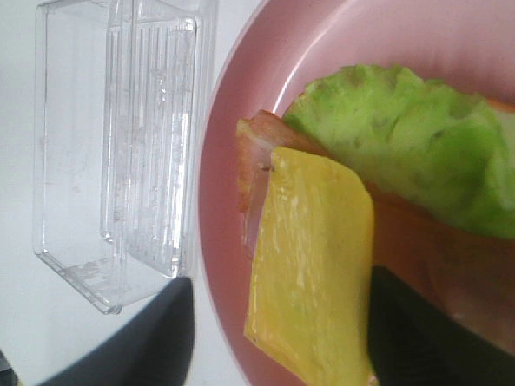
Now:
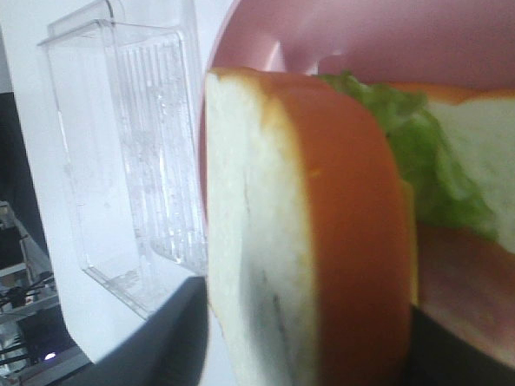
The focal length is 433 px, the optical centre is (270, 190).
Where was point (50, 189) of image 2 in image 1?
[10, 168]
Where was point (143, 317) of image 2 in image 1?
[103, 311]
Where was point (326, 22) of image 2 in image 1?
[370, 20]
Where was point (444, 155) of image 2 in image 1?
[498, 161]
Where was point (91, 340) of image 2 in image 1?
[21, 339]
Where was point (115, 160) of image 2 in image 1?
[95, 143]
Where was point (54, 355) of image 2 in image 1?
out of view
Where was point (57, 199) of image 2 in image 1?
[16, 179]
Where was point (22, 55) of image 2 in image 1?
[10, 23]
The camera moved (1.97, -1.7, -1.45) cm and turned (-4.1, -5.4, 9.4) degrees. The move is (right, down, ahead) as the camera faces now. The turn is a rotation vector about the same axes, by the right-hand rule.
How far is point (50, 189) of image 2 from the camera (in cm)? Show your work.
In image 1: (10, 168)
Lens distortion: small
Corrected for the turn = (10, 168) rotated by (4.1, 5.4, -9.4) degrees = (59, 176)
Parallax in y = 176 - 189 = -13 px
Pixels from centre = 176 - 190 = -14 px
Depth = (focal length * move down - pixels from centre * move ahead) / parallax = (433 * (-1.7) - (-14) * (-1.45)) / (-13) = (-736.1 - 20.3) / (-13) = -756.4 / (-13) = 58.2 cm
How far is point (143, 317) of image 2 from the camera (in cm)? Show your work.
In image 1: (103, 311)
Lens distortion: small
Corrected for the turn = (103, 311) rotated by (4.1, 5.4, -9.4) degrees = (169, 296)
Parallax in x = 169 - 143 = 26 px
Pixels from centre = 169 - 270 = -101 px
Depth = (focal length * move right - pixels from centre * move ahead) / parallax = (433 * 1.97 - (-101) * (-1.45)) / 26 = (853.01 - 146.45) / 26 = 706.56 / 26 = 27.2 cm
